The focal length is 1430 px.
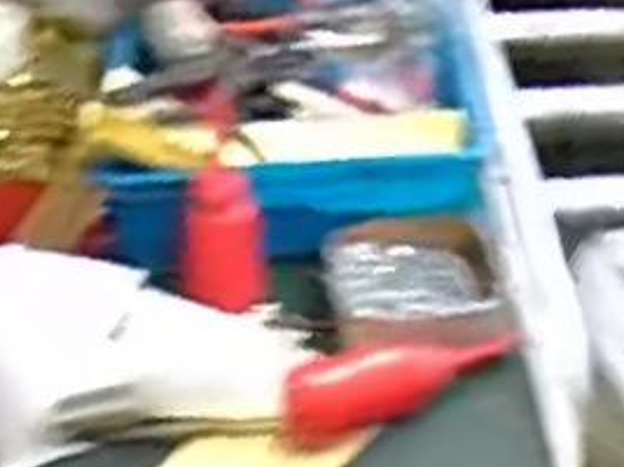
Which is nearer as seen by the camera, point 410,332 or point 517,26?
point 410,332

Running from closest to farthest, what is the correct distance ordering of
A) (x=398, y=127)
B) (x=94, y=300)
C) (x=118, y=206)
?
(x=94, y=300)
(x=118, y=206)
(x=398, y=127)

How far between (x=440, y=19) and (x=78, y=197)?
0.344m

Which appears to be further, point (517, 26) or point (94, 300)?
point (517, 26)

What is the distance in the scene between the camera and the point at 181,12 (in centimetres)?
112.2

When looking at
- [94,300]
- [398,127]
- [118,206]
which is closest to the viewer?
[94,300]

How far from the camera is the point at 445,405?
88.8cm

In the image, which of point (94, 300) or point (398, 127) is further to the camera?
point (398, 127)

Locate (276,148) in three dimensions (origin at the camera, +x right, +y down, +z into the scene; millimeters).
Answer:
(-25, -62, 1047)

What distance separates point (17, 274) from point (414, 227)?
275mm

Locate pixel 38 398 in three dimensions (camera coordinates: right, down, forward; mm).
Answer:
(-153, 93, 837)

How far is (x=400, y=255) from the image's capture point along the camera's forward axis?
0.991 meters

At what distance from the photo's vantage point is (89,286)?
2.898ft

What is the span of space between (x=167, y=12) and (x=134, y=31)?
3.4cm

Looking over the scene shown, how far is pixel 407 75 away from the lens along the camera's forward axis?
3.760ft

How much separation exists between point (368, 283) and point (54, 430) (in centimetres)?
23.9

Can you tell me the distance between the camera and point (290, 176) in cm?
96.6

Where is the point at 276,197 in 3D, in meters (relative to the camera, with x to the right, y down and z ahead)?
(-0.023, -0.024, 0.958)

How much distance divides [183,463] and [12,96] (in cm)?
36.7

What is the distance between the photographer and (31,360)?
0.841 metres

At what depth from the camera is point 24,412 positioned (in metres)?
0.834

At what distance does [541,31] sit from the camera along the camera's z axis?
1382 millimetres

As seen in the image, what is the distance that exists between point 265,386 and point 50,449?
0.433 ft
